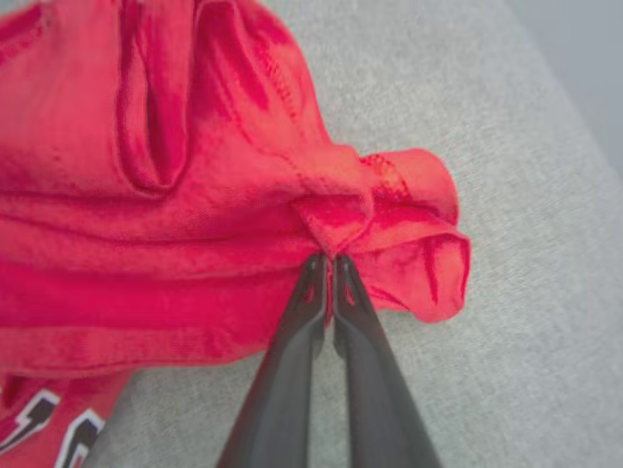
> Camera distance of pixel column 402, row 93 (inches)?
roughly 6.7 inches
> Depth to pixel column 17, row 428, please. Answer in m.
roughly 0.096 metres
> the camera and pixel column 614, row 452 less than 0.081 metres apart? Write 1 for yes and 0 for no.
0
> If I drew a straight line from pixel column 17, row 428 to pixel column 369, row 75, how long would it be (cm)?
roughly 20.5 centimetres
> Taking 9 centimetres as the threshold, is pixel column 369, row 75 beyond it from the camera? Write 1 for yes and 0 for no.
1
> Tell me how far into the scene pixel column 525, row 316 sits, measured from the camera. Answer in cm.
roughly 15.2 centimetres
